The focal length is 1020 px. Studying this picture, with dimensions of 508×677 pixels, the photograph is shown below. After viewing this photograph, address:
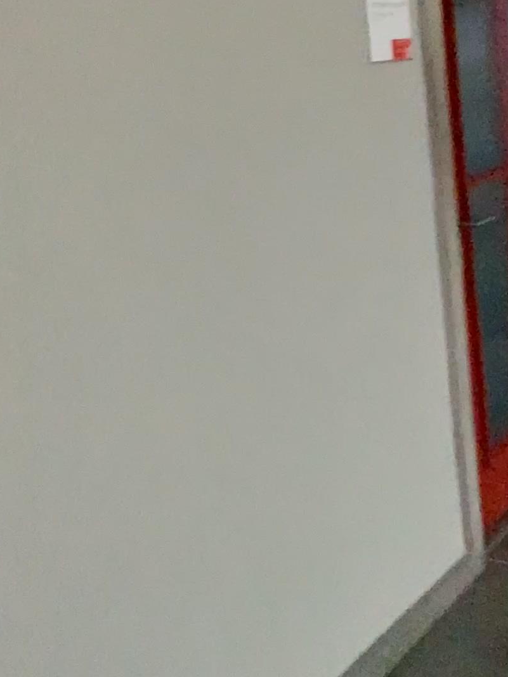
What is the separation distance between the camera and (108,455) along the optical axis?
1.86 metres

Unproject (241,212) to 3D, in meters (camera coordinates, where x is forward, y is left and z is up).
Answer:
(2.11, 0.03, 0.26)

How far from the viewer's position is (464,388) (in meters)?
2.95

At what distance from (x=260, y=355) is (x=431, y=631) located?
102 centimetres

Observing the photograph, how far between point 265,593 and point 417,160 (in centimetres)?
117

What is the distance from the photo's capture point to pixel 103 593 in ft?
6.14

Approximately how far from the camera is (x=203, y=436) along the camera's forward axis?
81.3 inches

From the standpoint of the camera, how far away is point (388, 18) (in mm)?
2525

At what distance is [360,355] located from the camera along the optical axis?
8.23 ft

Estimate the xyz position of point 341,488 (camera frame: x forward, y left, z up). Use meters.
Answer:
(2.48, -0.21, -0.36)

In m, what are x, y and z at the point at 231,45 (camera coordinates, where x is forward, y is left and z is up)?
(2.05, 0.05, 0.60)

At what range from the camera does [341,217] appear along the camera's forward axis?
7.90 ft

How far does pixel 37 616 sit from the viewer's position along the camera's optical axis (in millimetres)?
1754

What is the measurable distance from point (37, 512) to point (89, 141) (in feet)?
2.06

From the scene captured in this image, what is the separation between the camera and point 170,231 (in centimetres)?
194
